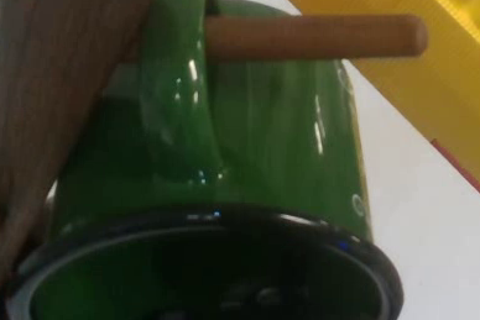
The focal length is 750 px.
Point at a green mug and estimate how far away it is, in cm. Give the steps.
Position in the image: (254, 146)
Endpoints: (79, 141), (399, 308)
Size in pixels = sqrt((399 - 79)**2 + (308 - 141)**2) = 361 px
True size ~ 8.7 cm
Depth = focal length * true size / size in pixels = 750 * 8.7 / 361 = 18.1 cm
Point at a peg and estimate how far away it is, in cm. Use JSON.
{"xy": [316, 37], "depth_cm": 15.1}
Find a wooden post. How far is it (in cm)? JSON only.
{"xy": [68, 58], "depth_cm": 14.3}
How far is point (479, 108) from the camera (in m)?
0.877
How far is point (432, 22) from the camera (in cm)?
84.7
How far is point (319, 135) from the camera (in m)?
0.181
